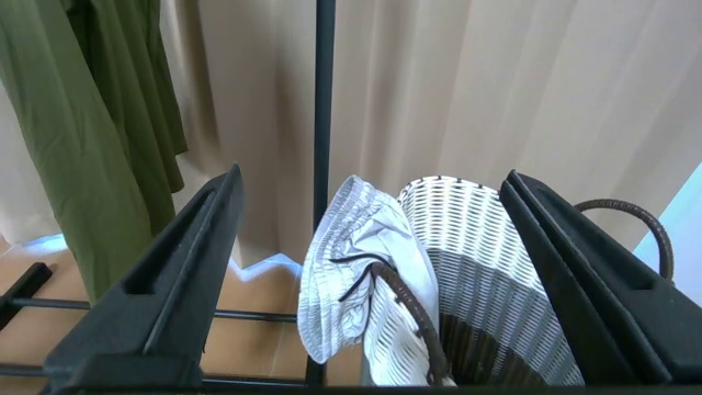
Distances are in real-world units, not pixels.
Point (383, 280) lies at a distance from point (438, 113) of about 0.443 metres.
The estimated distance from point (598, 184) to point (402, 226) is 0.594 metres.
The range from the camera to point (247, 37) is 0.614 metres.
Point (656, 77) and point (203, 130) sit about 0.855 metres from each other.
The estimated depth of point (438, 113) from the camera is 0.687 metres.
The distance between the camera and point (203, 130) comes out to 0.764 metres.
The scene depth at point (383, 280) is 0.342 metres.
